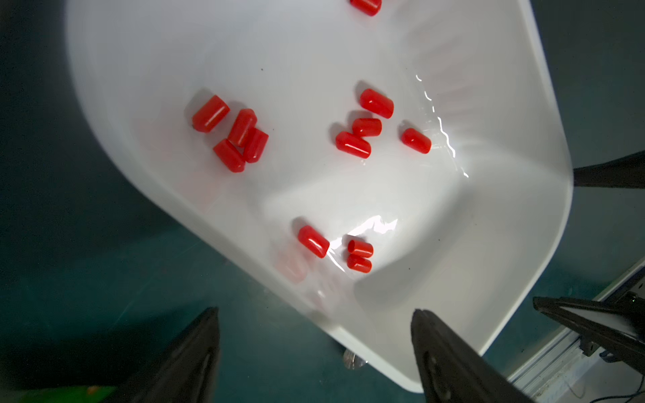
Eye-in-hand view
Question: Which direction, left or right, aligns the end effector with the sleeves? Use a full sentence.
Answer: The side of the gripper that the sleeves is on is the left.

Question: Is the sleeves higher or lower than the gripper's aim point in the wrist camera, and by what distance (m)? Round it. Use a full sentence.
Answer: To line the gripper up with the sleeves in its own frame, it must move 0.06 metres up.

